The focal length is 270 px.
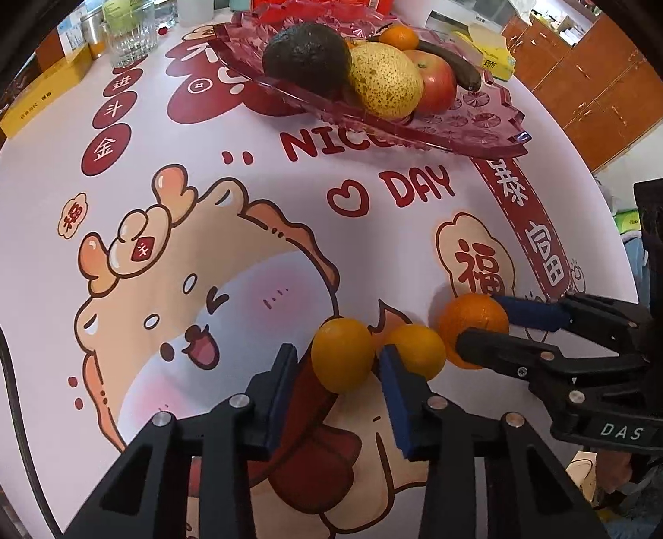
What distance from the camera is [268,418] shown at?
7.0 centimetres

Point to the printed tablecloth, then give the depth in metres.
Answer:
[257,234], 0.152 metres

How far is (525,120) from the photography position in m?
0.32

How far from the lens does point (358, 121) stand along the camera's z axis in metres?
0.11

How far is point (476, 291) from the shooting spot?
6.81 inches

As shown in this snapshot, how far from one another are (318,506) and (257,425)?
0.10 m

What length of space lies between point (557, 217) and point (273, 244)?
33.7cm

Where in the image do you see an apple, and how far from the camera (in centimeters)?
[435, 83], 17.5 centimeters

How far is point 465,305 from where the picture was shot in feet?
0.44

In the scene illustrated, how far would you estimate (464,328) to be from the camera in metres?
0.13

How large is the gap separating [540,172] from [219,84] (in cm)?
40.5

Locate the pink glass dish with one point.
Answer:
(478, 134)

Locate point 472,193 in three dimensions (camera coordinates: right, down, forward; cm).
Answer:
(12.6, -7.0, 20.7)

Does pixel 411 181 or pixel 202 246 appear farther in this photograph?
pixel 411 181

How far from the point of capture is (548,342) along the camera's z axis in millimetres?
177

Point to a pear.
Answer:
(385, 84)

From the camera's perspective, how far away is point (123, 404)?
0.335ft

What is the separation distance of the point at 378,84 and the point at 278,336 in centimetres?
17.8

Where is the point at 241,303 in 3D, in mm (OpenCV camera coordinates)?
(-49, 18, 137)

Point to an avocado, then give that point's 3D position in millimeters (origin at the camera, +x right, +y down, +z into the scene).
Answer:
(308, 57), at (-13, -121, 116)

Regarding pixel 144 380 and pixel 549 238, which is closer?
pixel 144 380

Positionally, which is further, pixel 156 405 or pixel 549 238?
pixel 549 238
